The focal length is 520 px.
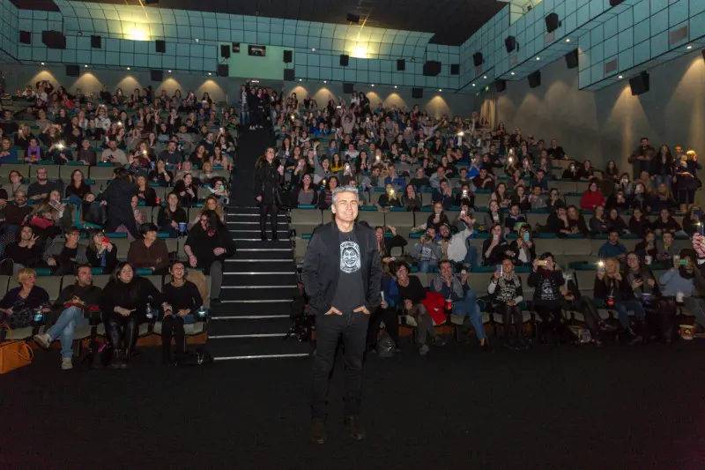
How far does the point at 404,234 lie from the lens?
9.85 metres

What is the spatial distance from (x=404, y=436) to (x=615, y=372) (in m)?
3.03

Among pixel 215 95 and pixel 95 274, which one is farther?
pixel 215 95

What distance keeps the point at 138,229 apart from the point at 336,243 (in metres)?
5.99

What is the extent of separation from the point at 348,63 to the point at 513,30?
834cm

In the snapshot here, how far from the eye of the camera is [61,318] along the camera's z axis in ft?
20.2

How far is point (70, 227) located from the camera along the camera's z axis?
27.9ft

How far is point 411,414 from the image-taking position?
4.13m

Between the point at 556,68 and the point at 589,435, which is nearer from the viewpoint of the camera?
the point at 589,435

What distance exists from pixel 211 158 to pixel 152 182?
1.66 m

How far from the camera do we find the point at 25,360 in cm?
584

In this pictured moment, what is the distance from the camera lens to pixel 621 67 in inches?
548

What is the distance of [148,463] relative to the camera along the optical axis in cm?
321

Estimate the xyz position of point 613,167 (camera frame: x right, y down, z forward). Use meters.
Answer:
(7.22, -1.85, 14.24)

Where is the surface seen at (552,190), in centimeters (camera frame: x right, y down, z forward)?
(428, -96, 1106)

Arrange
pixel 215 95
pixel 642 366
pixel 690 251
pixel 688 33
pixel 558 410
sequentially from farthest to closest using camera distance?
pixel 215 95, pixel 688 33, pixel 690 251, pixel 642 366, pixel 558 410

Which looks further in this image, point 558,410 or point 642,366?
point 642,366

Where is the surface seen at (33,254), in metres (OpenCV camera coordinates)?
(-4.60, 0.28, 7.45)

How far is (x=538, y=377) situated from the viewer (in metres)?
5.28

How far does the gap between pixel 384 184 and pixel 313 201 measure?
2.09m

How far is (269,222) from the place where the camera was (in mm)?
10398

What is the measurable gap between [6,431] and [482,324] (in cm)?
546

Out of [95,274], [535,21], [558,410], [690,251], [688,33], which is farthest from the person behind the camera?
[535,21]
